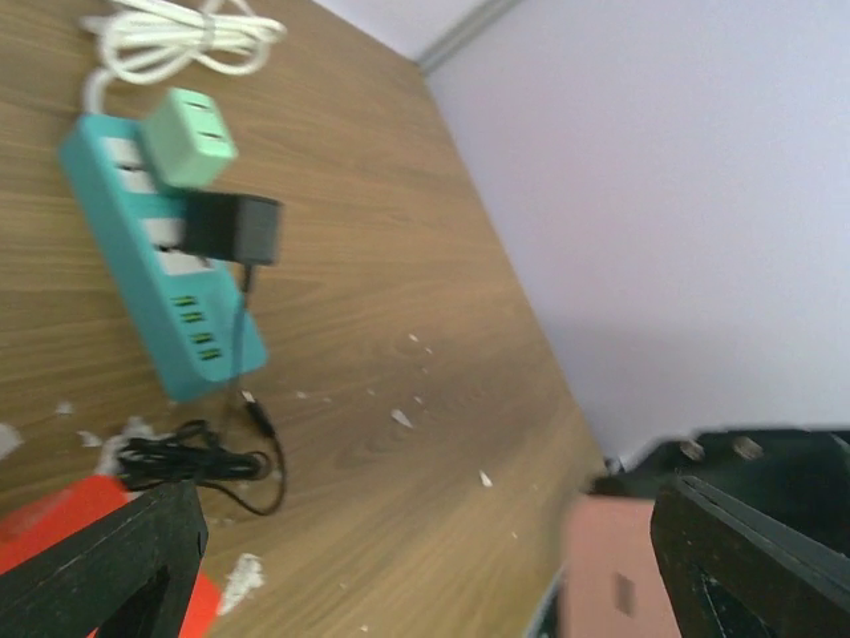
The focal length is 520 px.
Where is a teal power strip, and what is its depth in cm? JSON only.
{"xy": [181, 298], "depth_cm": 27.2}
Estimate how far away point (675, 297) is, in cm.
72.9
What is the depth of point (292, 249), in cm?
40.7
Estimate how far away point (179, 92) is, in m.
0.268
